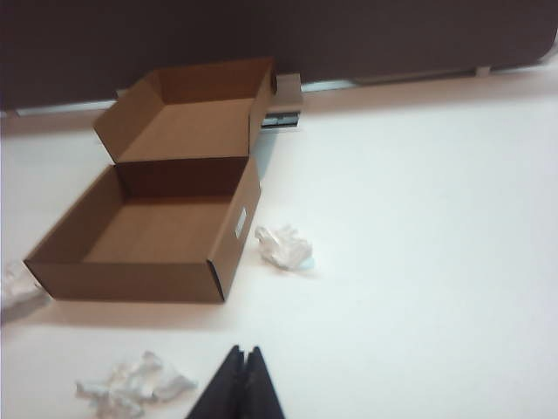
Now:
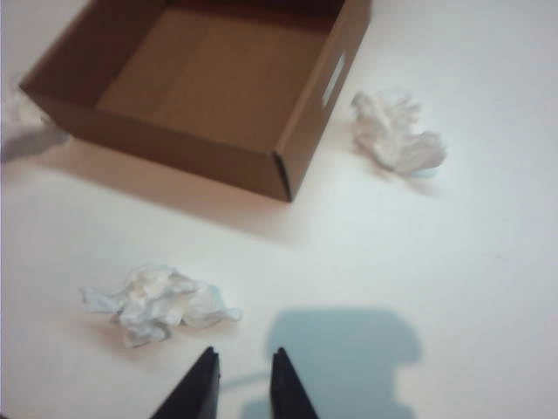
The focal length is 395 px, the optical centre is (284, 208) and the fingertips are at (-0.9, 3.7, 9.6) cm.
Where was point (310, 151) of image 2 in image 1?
[233, 267]
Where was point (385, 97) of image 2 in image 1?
[273, 226]
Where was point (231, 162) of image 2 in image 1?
[180, 278]
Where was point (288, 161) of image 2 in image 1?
[217, 268]
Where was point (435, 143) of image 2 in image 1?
[306, 244]
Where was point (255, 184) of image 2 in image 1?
[197, 295]
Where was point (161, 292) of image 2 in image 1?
[138, 368]
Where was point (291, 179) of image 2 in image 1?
[222, 282]
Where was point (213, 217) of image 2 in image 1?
[169, 326]
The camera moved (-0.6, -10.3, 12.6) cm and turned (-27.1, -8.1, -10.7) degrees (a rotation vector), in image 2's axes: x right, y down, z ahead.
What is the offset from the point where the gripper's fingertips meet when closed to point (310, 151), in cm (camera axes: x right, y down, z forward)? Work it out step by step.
Same point in image 1: (233, 267)
Lens distortion: small
Corrected for the turn = (233, 267) rotated by (27.1, 8.1, 10.7) degrees = (297, 70)
Shift in y = 70 − 151 = -81 px
Pixels from centre = 70 − 208 = -138 px
Depth = (focal length × move down − pixels from centre × move ahead) ÷ shift = (395 × (-10.3) − (-138) × 12.6) ÷ (-81) = (-4068.5 − (-1738.8)) ÷ (-81) = -2329.7 ÷ (-81) = 28.8 cm
Right of the camera = (x − centre x) × depth ÷ focal length = (310 − 284) × 28.8 ÷ 395 = 1.9 cm
Down from the camera = (y − centre y) × depth ÷ focal length = (151 − 208) × 28.8 ÷ 395 = -4.2 cm
Offset = (right, down, depth) − fingertips = (1.9, -4.2, 28.8) − (-0.9, 3.7, 9.6) = (2.8, -7.9, 19.2) cm
Is that point where the fingertips would close? no
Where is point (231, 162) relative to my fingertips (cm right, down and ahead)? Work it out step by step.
Same point in image 1: (180, 278)
Lens distortion: small
Corrected for the turn = (180, 278) rotated by (27.1, 8.1, 10.7) degrees = (242, 72)
Shift in y = 72 − 162 = -90 px
Pixels from centre = 72 − 208 = -136 px
Depth = (focal length × move down − pixels from centre × move ahead) ÷ shift = (395 × (-10.3) − (-136) × 12.6) ÷ (-90) = (-4068.5 − (-1713.6)) ÷ (-90) = -2354.9 ÷ (-90) = 26.2 cm
Right of the camera = (x − centre x) × depth ÷ focal length = (231 − 284) × 26.2 ÷ 395 = -3.5 cm
Down from the camera = (y − centre y) × depth ÷ focal length = (162 − 208) × 26.2 ÷ 395 = -3.1 cm
Offset = (right, down, depth) − fingertips = (-3.5, -3.1, 26.2) − (-0.9, 3.7, 9.6) = (-2.6, -6.8, 16.6) cm
Is that point where the fingertips would close? no
